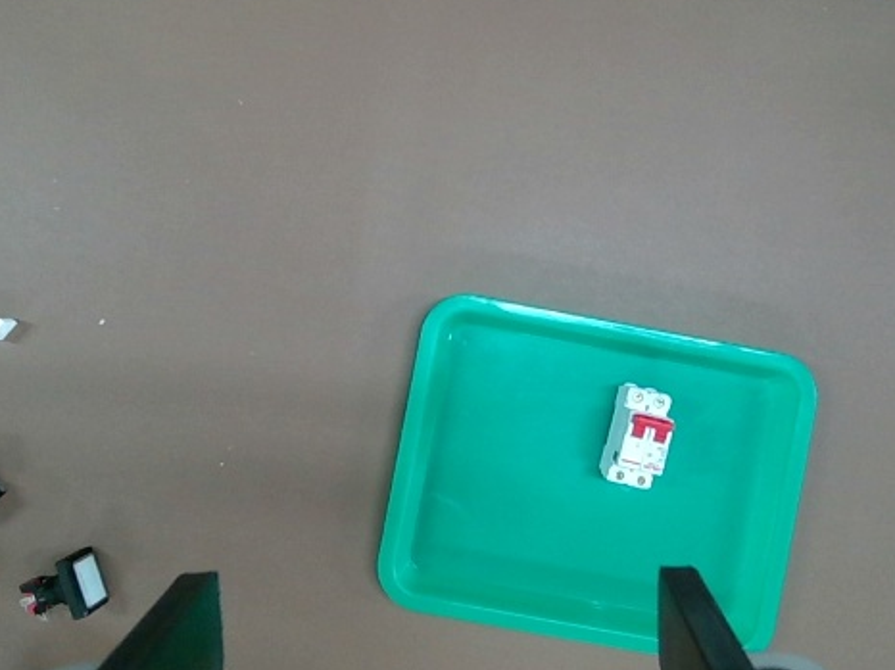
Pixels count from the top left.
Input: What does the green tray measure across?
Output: Approximately 0.334 m
